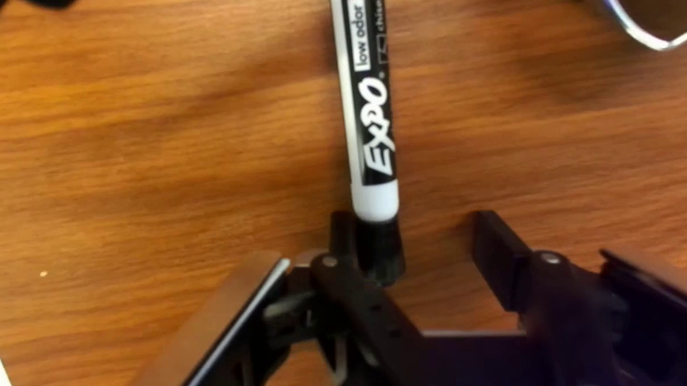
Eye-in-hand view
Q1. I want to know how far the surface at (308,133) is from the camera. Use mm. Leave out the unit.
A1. 155

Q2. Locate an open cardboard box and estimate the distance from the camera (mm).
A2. not in this picture

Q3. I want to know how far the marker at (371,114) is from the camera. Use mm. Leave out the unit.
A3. 142

